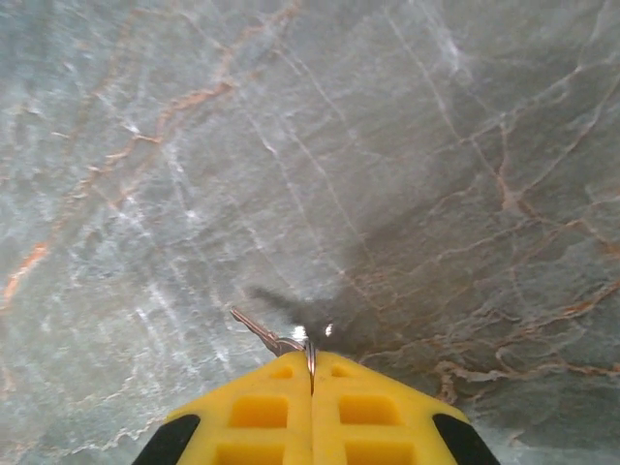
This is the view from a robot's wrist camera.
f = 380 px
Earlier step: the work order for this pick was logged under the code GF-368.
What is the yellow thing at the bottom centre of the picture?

The gripper's fingers

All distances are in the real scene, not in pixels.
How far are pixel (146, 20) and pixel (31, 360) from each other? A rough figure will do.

17 centimeters

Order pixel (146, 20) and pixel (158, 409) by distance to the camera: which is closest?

pixel (146, 20)

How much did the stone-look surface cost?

Can't tell from the photo.

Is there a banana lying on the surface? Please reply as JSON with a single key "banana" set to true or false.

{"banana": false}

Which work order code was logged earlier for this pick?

GF-368

